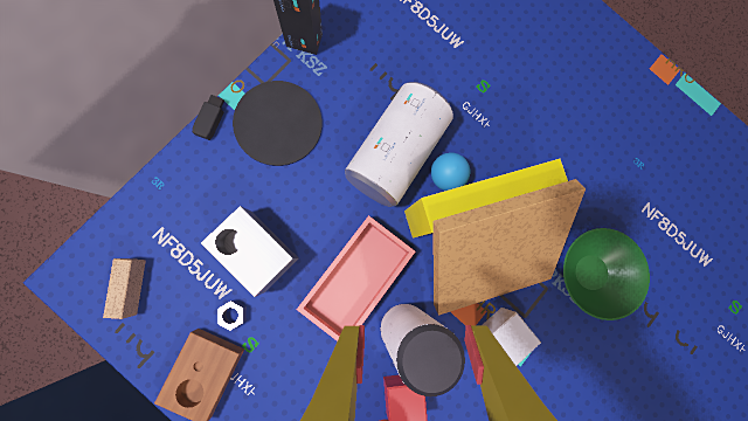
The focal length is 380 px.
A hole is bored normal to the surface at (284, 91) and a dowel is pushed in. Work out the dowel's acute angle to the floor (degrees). 90
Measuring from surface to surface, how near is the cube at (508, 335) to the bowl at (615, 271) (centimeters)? 5.9
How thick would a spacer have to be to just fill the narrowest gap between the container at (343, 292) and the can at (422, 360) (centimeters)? 1.7
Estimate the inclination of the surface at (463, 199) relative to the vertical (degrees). 90
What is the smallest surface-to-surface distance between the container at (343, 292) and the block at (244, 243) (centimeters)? 3.3
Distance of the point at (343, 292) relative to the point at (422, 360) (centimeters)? 14.8
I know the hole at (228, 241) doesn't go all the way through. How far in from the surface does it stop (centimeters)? 2.8
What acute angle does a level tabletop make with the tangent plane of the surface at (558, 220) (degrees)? 51
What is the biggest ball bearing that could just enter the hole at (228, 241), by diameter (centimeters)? 2.6
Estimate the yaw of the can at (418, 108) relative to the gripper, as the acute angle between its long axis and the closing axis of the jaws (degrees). 57
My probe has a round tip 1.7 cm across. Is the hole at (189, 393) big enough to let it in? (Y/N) Y
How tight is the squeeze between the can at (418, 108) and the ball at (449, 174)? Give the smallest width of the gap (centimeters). 1.0
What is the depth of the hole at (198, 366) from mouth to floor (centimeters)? 0.3
